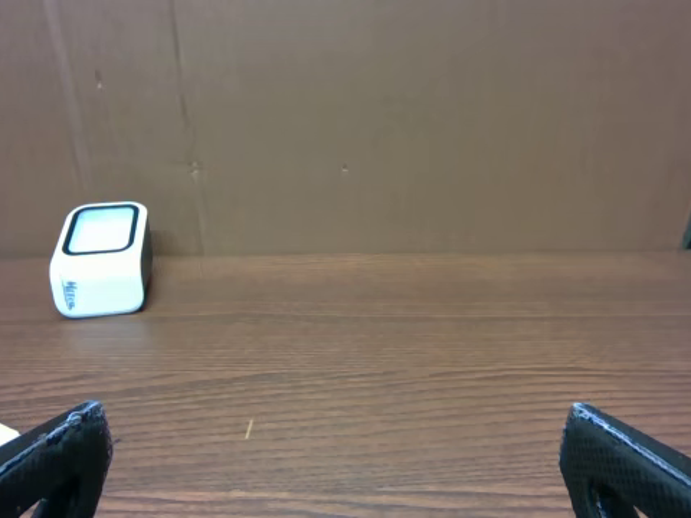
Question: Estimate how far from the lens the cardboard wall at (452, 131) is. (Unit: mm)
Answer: I'd estimate 595 mm.

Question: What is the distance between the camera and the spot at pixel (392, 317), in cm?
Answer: It's about 50 cm away.

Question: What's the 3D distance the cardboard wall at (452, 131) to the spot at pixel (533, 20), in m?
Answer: Best guess: 0.15 m.

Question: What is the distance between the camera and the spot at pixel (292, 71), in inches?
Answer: Its depth is about 22 in.

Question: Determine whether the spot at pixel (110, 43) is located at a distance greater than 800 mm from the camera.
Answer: no

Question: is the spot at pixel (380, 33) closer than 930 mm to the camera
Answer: yes

